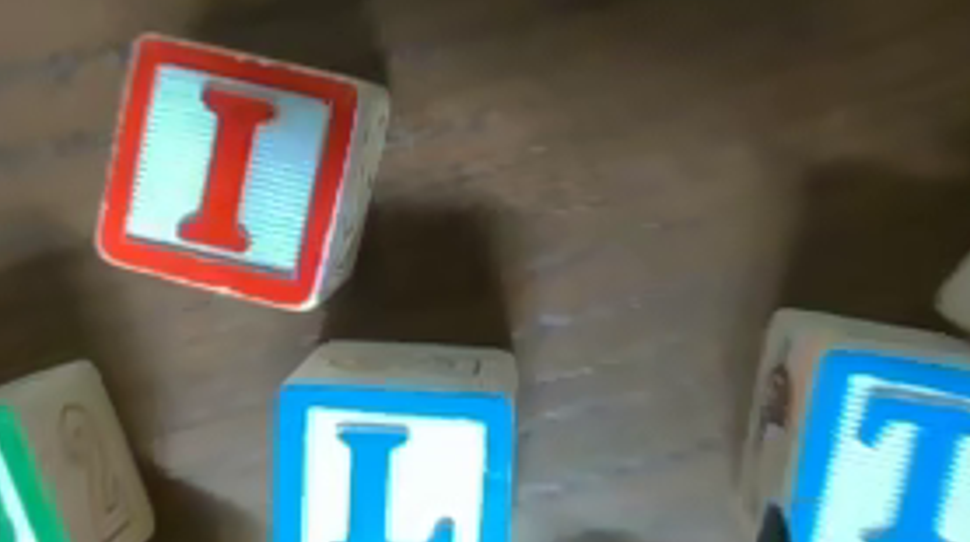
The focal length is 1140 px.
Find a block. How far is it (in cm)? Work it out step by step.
Pixel: (250, 141)
Endpoints: (215, 290), (266, 61)
Size in pixels = sqrt((266 - 215)^2 + (290 - 61)^2) = 235 px
Actual size: about 2.9 cm
Depth = focal length * actual size / size in pixels = 1140 * 2.9 / 235 = 14.1 cm
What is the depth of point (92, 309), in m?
0.18
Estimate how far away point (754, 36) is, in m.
0.16
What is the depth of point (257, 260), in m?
0.14
